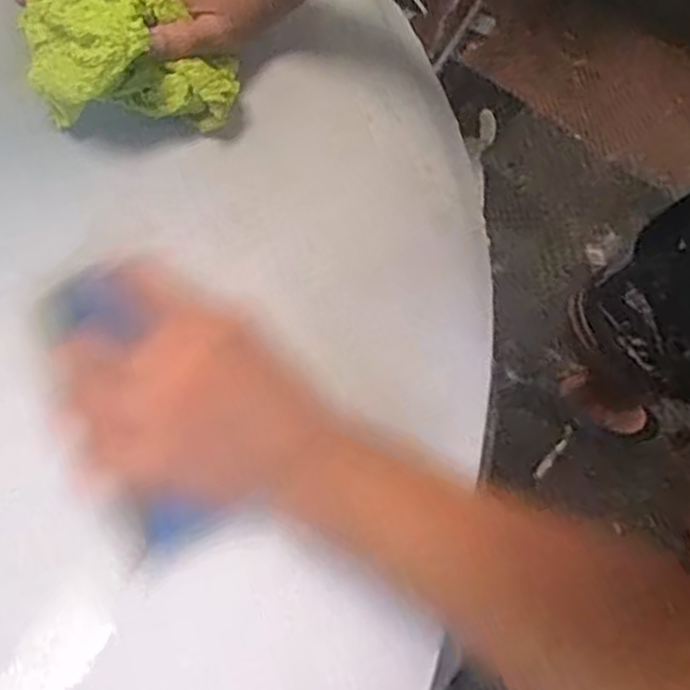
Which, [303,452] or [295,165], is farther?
[295,165]

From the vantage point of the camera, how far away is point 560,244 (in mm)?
1506

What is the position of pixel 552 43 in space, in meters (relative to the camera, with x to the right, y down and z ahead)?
(0.480, -0.714, 1.735)

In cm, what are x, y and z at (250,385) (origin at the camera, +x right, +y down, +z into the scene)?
(-4.9, 1.8, 37.5)

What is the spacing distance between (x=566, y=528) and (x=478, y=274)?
0.234 meters

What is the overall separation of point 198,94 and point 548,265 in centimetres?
115.4

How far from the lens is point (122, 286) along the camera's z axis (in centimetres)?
37.9

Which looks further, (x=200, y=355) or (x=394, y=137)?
(x=394, y=137)

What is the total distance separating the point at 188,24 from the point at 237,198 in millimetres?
117

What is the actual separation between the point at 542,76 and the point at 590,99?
0.386 feet

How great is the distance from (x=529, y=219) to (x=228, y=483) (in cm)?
128.8

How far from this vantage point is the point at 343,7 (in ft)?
1.802

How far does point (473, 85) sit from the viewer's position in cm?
167.6

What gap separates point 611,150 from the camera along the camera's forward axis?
159.3 centimetres

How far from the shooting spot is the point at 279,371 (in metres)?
0.386

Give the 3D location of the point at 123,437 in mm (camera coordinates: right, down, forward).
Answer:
(-106, 43, 350)

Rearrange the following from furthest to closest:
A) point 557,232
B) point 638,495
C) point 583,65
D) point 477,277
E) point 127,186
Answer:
1. point 583,65
2. point 557,232
3. point 638,495
4. point 477,277
5. point 127,186

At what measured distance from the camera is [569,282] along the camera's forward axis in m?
1.452

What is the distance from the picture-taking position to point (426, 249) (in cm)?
53.9

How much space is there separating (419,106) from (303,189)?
12.9 centimetres

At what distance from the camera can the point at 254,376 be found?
1.237 ft

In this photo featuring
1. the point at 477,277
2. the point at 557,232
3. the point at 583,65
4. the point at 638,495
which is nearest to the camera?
the point at 477,277

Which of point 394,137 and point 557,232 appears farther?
point 557,232
